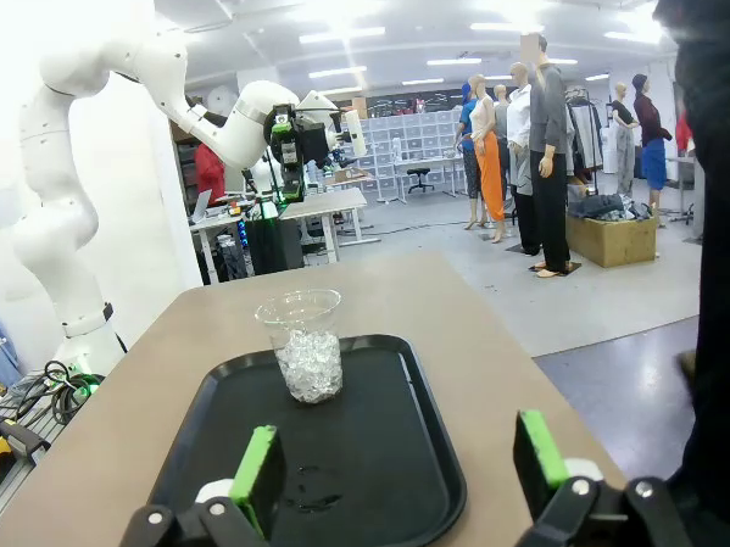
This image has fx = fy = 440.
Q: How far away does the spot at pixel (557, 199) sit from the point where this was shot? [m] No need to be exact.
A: ~3.3 m
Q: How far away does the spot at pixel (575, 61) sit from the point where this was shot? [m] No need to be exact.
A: ~5.7 m
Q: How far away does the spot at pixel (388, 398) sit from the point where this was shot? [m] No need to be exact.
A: ~0.4 m
